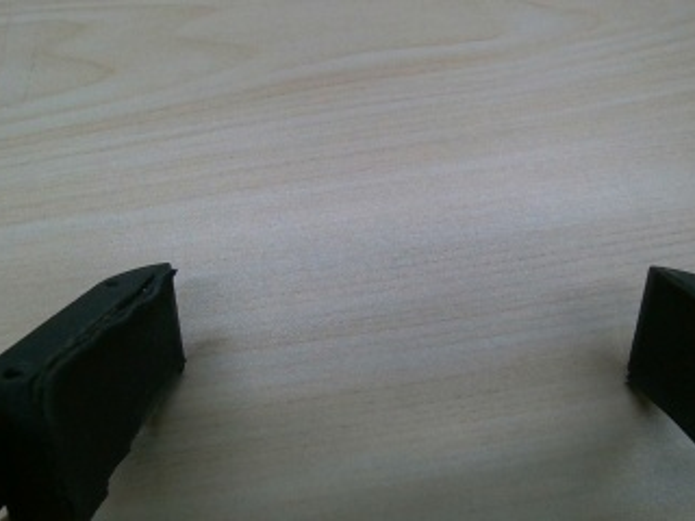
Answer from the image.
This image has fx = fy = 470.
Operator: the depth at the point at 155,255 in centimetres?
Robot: About 11.2 cm
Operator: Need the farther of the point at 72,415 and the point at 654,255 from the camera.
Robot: The point at 654,255
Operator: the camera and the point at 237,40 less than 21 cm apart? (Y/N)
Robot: Y
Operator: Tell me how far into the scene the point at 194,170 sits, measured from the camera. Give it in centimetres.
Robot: About 12.2 cm
